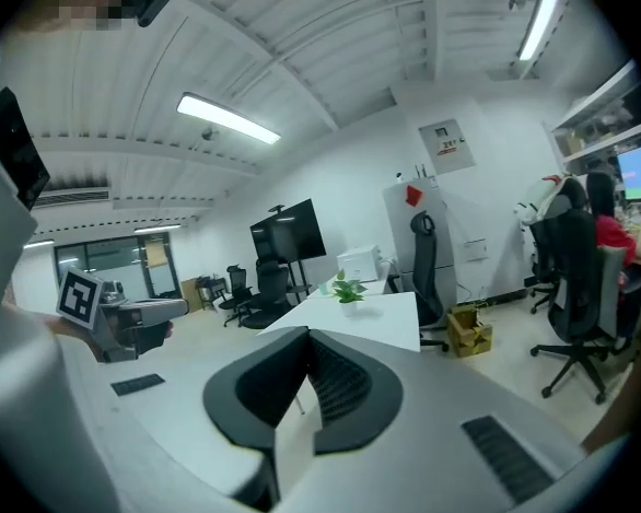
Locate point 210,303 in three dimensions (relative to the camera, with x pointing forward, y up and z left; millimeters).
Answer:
(4057, -1383, 3095)

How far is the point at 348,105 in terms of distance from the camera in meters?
1.746

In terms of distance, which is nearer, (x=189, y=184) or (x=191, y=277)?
(x=189, y=184)

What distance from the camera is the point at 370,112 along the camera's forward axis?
5.882ft

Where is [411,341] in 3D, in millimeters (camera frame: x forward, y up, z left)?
(536, -314, -336)

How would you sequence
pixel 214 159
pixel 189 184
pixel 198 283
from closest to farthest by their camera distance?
pixel 214 159 < pixel 189 184 < pixel 198 283

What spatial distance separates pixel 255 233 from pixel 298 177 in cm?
113.9

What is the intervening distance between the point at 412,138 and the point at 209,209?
4748 mm

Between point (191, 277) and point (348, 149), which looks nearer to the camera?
point (348, 149)

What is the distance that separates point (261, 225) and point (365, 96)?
2.357 meters

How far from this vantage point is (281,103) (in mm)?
1487

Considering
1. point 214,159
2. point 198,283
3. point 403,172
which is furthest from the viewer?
point 198,283

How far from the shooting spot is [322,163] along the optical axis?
226.4 centimetres

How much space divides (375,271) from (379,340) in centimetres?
72.6

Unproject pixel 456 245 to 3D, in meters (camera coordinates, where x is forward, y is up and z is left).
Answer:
(1.528, 0.099, -1.479)

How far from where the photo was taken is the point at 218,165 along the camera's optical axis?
2.080 meters

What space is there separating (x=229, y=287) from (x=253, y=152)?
3.286 m

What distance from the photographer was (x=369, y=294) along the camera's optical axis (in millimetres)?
1081

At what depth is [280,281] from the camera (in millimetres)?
2202

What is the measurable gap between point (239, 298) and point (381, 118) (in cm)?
383.1

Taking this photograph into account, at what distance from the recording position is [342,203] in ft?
7.376

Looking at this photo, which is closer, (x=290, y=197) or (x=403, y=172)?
(x=403, y=172)

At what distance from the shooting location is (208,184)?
2823 mm
